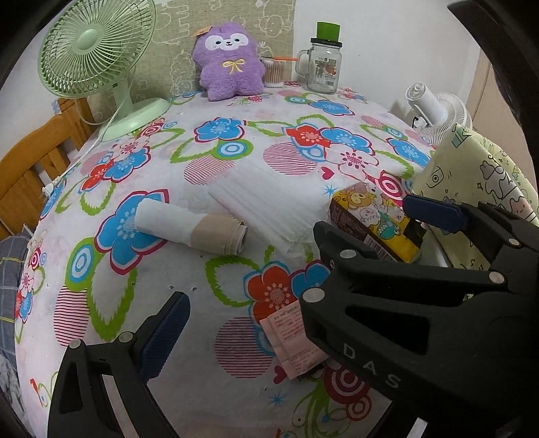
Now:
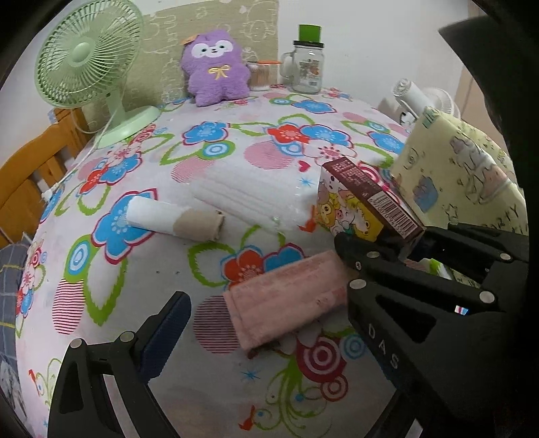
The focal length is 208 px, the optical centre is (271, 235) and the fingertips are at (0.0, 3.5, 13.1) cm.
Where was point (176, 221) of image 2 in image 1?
[191, 229]
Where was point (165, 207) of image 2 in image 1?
[178, 212]
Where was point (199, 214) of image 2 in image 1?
[218, 222]
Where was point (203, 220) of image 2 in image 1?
[223, 229]
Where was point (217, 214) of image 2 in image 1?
[239, 224]
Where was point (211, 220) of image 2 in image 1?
[232, 230]
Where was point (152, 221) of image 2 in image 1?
[163, 227]
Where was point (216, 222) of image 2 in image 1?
[238, 233]
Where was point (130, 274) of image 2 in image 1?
[140, 286]
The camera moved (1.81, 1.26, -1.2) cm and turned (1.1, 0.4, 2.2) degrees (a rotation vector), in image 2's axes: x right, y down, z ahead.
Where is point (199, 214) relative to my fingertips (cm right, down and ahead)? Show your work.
In image 1: (218, 222)
Lens distortion: too large to triangulate
Depth: about 15.2 cm
Right of the camera: about -5.6 cm
Down from the camera: about -1.7 cm
Offset = (right, down, depth) - fingertips = (-5.6, -1.7, 15.2) - (0.0, 3.5, 13.1) = (-5.6, -5.2, 2.1) cm
Between the fingers? no
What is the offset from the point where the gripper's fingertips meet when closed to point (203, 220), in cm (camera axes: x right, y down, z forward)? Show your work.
In image 1: (223, 229)
Lens distortion: too large to triangulate
Depth: about 14.8 cm
Right of the camera: about -5.1 cm
Down from the camera: about -1.1 cm
Offset = (right, down, depth) - fingertips = (-5.1, -1.1, 14.8) - (0.0, 3.5, 13.1) = (-5.1, -4.6, 1.7) cm
Between the fingers? no
